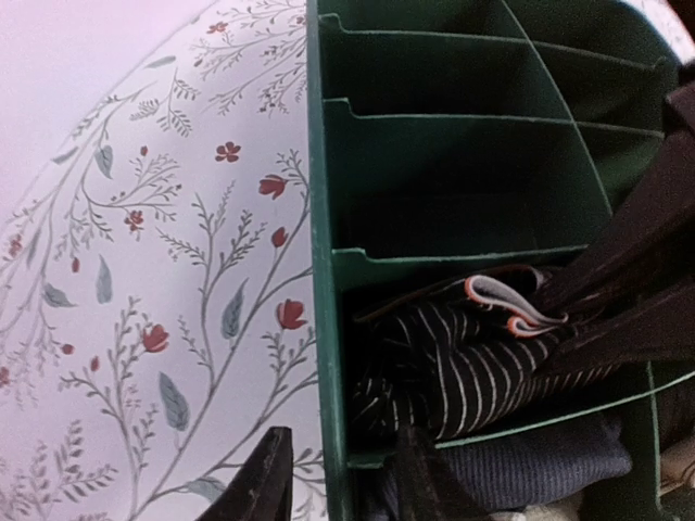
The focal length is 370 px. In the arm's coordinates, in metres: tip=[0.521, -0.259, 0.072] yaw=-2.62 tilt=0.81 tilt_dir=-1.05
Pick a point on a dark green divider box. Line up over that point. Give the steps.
Dark green divider box: at (471, 78)
Spot straight below the gripper: (345, 438)
Error right in the picture ≈ 0.061 m
Error up in the picture ≈ 0.150 m
Picture right, in the arm's axes = (cos(yaw), sin(yaw)) = (cos(-2.62), sin(-2.62)) = (-0.867, -0.498)
Picture up, in the arm's axes = (-sin(yaw), cos(yaw)) = (0.498, -0.867)
Move = error right · picture right + error up · picture up = 0.061 · (-0.867, -0.498) + 0.150 · (0.498, -0.867) = (0.022, -0.160) m
Goal = tip + move = (0.521, -0.259) + (0.022, -0.160) = (0.543, -0.419) m
Distance to move = √(0.022² + (-0.160)²) = 0.162 m
Lined up before the move (within 0.02 m)? 0.162 ≥ 0.02, so no
